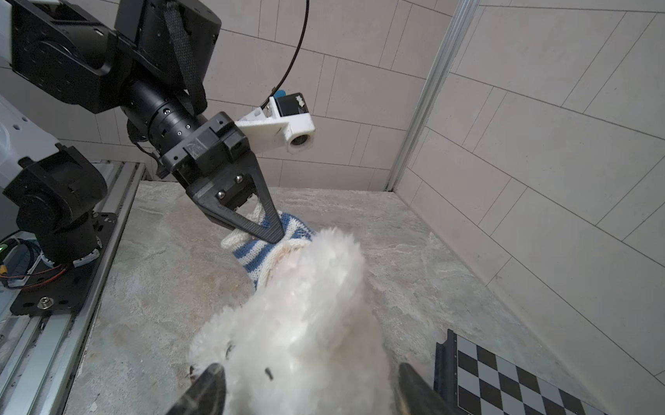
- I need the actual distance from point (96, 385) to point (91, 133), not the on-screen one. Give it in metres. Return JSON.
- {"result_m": 0.536}
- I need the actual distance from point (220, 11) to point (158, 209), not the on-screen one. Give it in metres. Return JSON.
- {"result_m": 0.400}
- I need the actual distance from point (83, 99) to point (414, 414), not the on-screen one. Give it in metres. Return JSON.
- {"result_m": 0.325}
